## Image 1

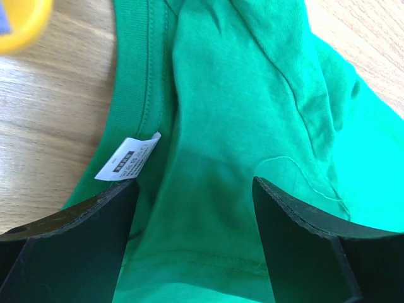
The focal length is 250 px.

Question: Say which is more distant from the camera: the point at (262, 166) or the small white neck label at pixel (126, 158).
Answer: The point at (262, 166)

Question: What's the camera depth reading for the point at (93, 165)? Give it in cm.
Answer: 13.4 cm

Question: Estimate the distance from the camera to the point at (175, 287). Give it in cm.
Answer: 15.5 cm

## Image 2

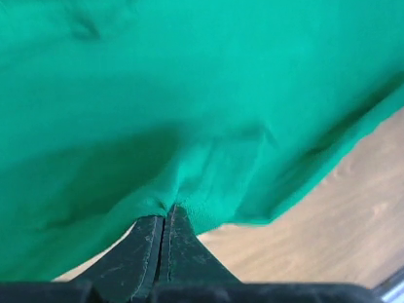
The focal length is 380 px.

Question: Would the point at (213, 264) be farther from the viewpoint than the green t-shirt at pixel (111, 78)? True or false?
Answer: False

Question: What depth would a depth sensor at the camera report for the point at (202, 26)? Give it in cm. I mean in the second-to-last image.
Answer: 13.2 cm

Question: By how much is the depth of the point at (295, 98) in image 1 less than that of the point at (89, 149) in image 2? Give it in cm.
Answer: 10.0 cm

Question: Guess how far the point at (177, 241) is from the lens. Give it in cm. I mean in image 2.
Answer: 10.0 cm

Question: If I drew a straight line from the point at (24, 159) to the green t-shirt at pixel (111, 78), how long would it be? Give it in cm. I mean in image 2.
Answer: 7.9 cm

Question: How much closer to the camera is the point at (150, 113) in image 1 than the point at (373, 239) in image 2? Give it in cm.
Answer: 36.6 cm

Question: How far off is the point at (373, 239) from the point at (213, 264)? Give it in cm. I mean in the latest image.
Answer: 47.8 cm

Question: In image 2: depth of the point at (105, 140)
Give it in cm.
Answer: 26.5 cm

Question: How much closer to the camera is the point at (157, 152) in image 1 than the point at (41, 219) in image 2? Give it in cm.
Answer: 10.2 cm

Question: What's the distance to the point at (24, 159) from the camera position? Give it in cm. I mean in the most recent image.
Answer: 23.6 cm

